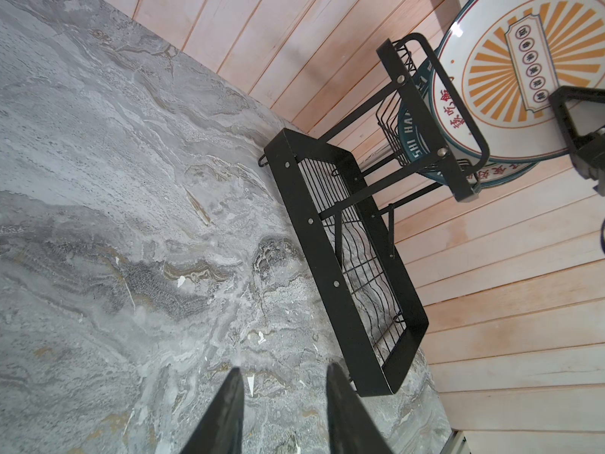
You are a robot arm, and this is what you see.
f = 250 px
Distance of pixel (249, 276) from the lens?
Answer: It's roughly 13.1 inches from the lens.
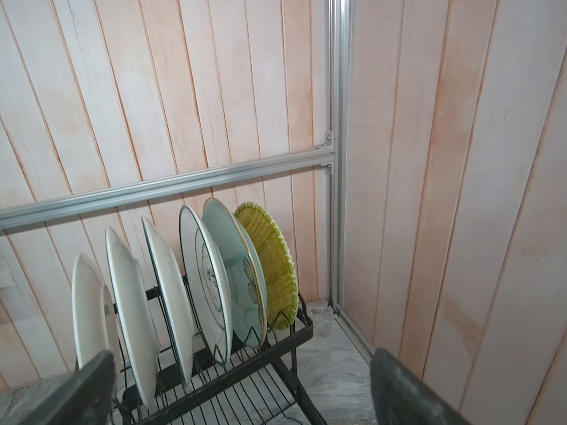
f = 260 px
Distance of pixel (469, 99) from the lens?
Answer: It's roughly 14.3 inches from the lens.
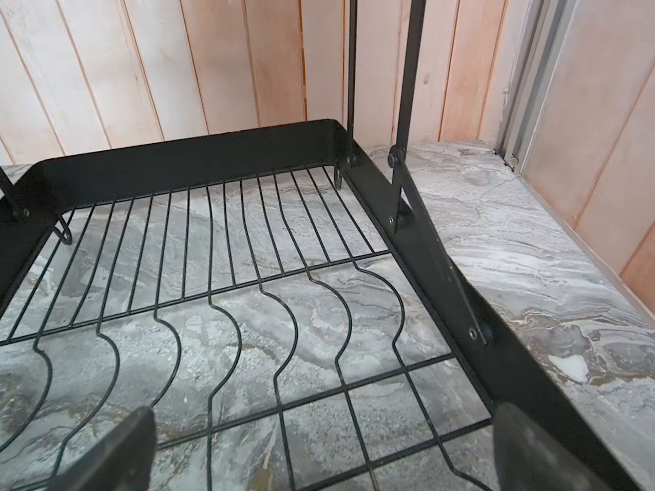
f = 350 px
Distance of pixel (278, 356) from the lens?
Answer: It's roughly 8.7 inches from the lens.
